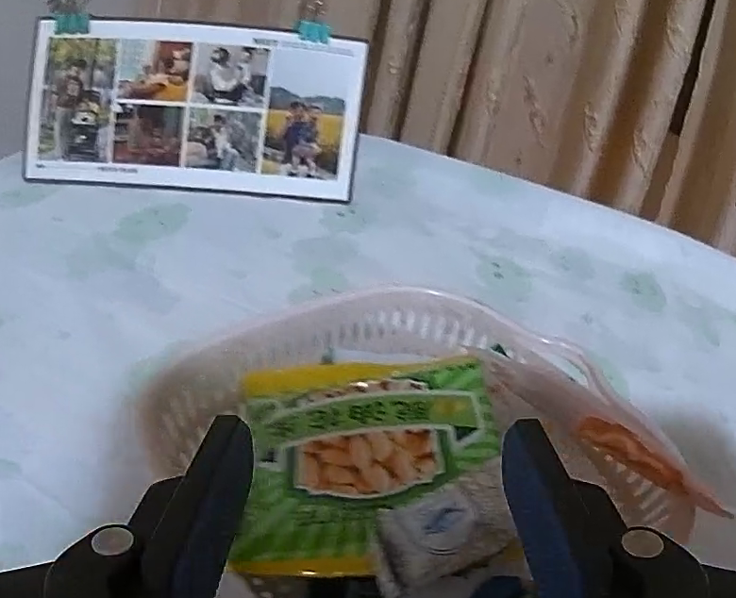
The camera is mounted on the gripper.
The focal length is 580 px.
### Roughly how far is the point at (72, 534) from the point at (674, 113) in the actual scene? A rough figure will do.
99 cm.

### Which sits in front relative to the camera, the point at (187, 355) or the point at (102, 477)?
The point at (187, 355).

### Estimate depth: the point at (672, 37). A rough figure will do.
75 cm.

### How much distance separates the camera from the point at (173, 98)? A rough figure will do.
45 cm.

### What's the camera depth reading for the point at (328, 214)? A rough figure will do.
48 cm.

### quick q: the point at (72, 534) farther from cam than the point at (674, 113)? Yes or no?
No.

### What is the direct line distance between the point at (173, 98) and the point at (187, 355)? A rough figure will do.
33 cm.

